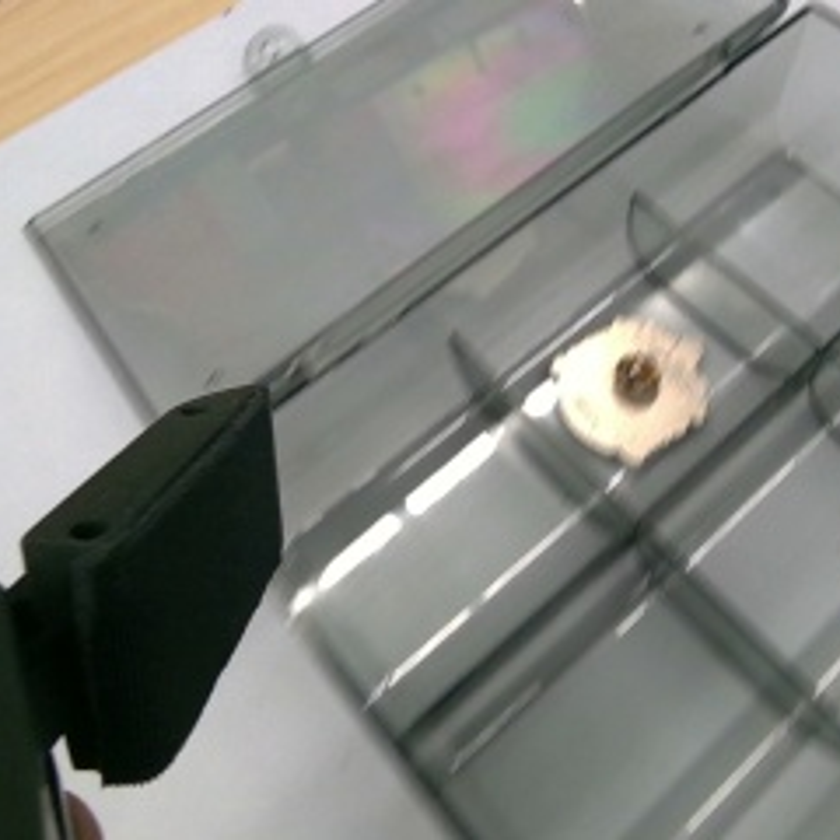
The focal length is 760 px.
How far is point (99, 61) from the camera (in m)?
0.283
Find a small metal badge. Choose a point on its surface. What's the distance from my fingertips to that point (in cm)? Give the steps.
Where the fingertips would meet: pixel (579, 471), depth ≈ 11.4 cm
Small metal badge: pixel (631, 379), depth ≈ 19.1 cm
Forward = object depth - fingertip depth = 19.1 - 11.4 = 7.7 cm
Right of the fingertips ≈ 2.0 cm
Down from the fingertips ≈ -1.8 cm
Total distance = sqrt(forward^2 + right^2 + down^2) = sqrt(7.7^2 + 2.0^2 + (-1.8)^2) = 8.2 cm
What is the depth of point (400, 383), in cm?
17.6
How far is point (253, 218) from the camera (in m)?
0.218
